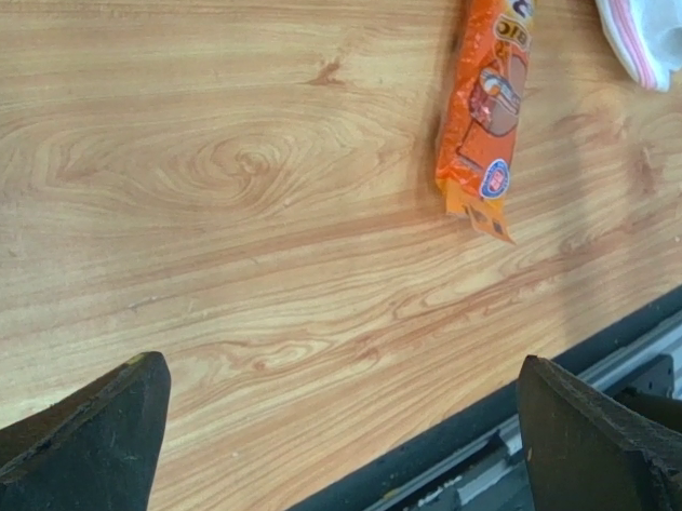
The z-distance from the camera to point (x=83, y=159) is 10.4 inches.
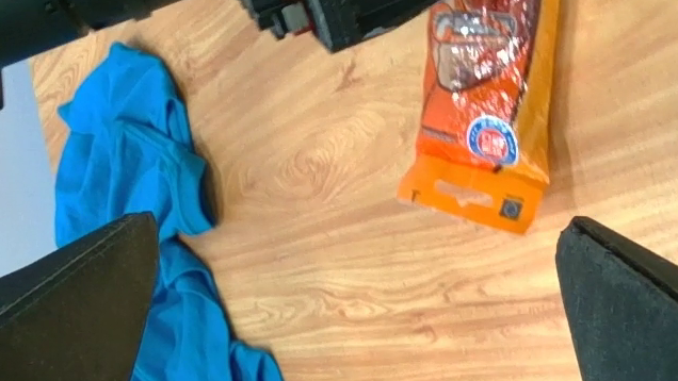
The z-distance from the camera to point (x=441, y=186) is 12.1 inches.
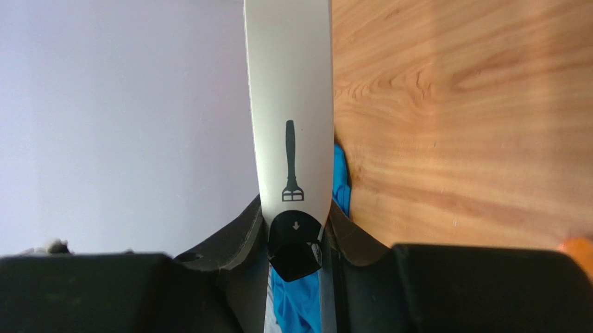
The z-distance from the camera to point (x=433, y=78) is 9.8 inches.
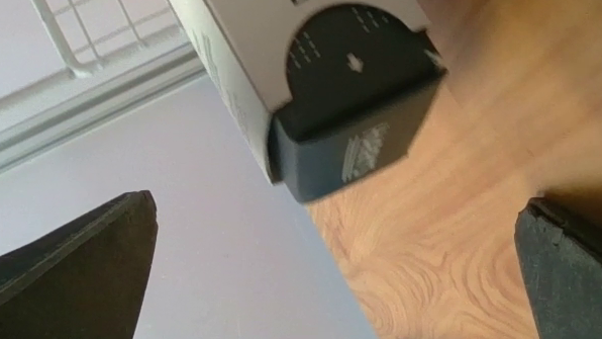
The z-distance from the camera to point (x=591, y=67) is 4.0 inches.
